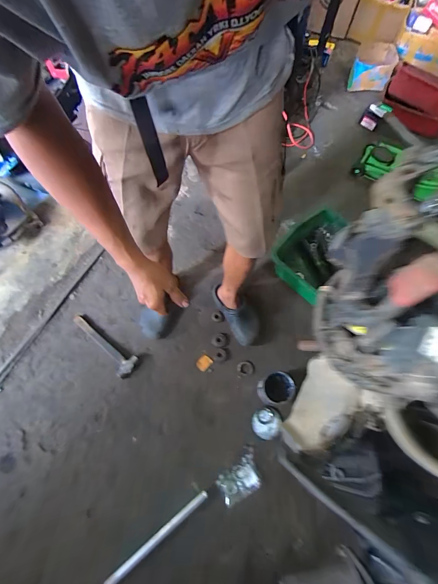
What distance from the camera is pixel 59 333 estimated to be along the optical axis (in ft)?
3.316

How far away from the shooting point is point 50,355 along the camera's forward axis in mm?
960

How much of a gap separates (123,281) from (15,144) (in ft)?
2.601

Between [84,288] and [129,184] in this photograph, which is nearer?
[129,184]

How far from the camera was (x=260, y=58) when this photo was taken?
0.384 metres

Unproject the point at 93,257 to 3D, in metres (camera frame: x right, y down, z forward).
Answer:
(-0.528, -0.147, 1.150)

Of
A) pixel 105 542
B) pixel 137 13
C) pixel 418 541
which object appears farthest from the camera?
pixel 105 542

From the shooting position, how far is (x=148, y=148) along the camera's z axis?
406mm

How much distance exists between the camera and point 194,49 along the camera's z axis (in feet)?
0.771

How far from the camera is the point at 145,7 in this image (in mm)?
174

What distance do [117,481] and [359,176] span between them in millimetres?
1615

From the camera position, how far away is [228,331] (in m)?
1.022

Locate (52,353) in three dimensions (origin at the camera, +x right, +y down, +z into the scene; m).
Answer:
(-0.586, 0.216, 0.961)

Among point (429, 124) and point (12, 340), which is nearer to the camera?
point (12, 340)

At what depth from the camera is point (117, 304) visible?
41.94 inches

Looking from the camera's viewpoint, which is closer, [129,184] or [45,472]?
[129,184]

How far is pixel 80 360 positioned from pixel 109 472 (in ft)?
1.223

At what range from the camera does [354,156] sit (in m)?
1.419

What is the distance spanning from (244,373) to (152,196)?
666 mm

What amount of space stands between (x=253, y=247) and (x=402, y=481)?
498 millimetres

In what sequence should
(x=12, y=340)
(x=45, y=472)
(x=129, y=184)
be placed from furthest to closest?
(x=12, y=340), (x=45, y=472), (x=129, y=184)

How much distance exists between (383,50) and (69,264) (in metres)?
2.191

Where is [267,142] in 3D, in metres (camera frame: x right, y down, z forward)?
(0.087, -0.268, 0.489)
